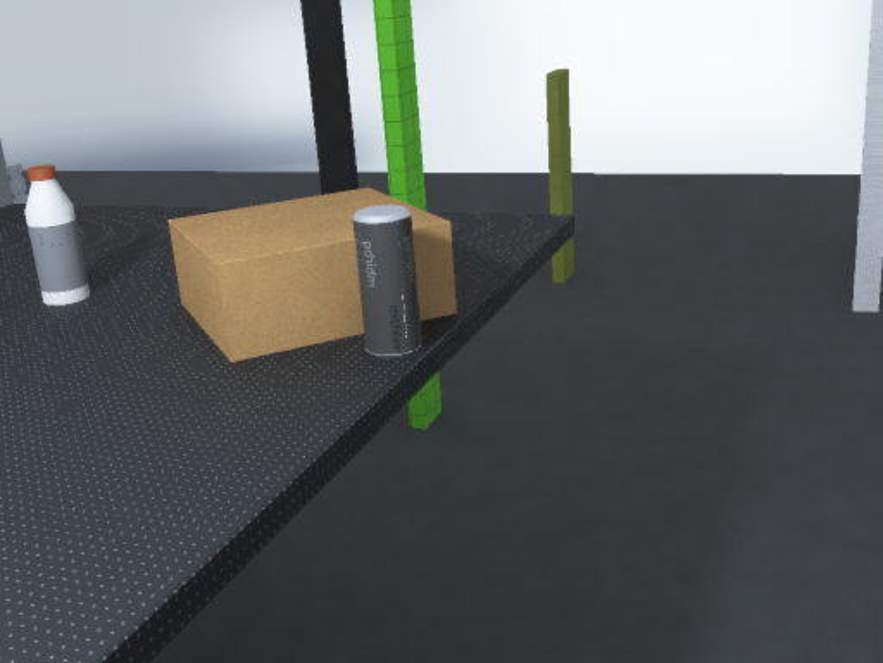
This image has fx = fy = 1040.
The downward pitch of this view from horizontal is 19°.
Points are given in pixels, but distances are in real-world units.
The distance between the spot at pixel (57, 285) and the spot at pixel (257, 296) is 35 cm.
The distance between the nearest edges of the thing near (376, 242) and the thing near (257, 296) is 3 cm.
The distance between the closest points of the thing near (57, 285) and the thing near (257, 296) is 13 cm.
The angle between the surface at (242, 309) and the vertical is 0°.
